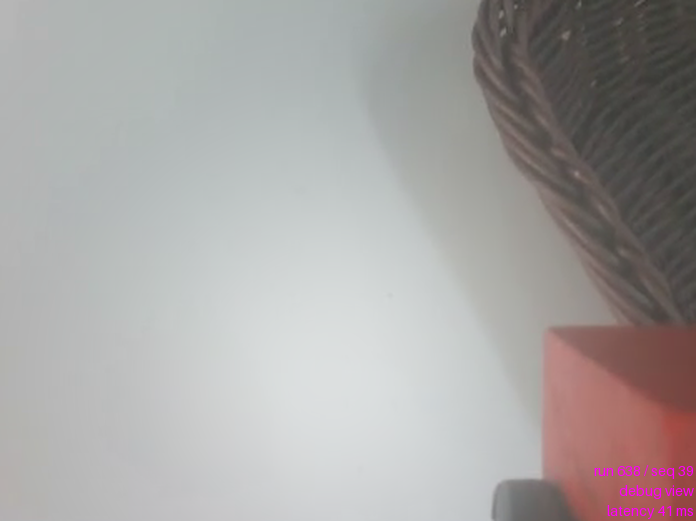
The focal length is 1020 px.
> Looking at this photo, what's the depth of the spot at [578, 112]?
The distance from the camera to the spot at [578, 112] comes out to 336mm.
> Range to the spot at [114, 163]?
Measured from the camera, the spot at [114, 163] is 334mm away.
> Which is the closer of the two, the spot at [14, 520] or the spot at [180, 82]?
Of the spot at [14, 520] and the spot at [180, 82], the shallower in depth is the spot at [14, 520].
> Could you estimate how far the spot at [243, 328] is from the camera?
Looking through the camera, the spot at [243, 328] is about 321mm away.
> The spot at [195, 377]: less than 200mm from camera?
no
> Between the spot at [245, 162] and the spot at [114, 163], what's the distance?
The distance of the spot at [245, 162] from the spot at [114, 163] is about 42mm.
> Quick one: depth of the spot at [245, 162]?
The camera sees the spot at [245, 162] at a depth of 338mm.
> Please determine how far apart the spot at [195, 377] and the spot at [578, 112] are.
Straight-line distance, the spot at [195, 377] to the spot at [578, 112]: 151mm.
